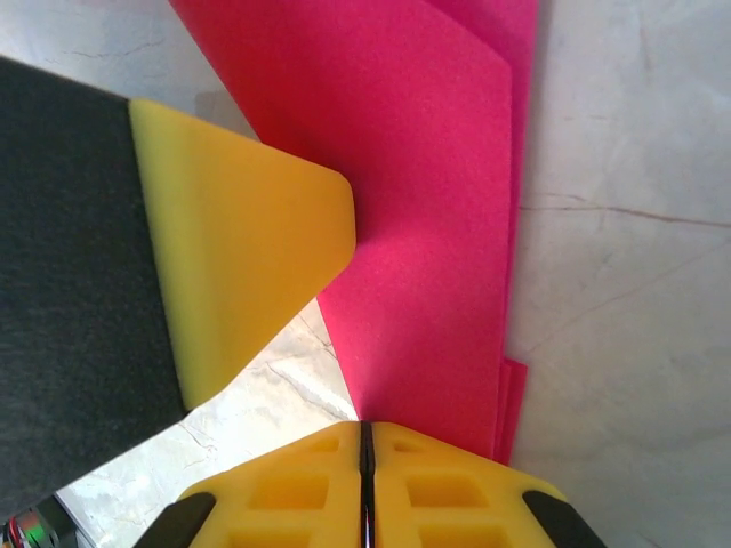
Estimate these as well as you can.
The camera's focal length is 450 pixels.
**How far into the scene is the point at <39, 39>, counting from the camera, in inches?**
5.2 in, roughly.

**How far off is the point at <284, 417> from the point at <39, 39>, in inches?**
Straight line: 5.2 in.

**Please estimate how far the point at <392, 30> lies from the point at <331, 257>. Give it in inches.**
approx 1.4 in

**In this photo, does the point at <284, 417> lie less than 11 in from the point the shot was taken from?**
Yes

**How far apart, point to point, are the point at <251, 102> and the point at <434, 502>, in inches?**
Just about 3.1 in.

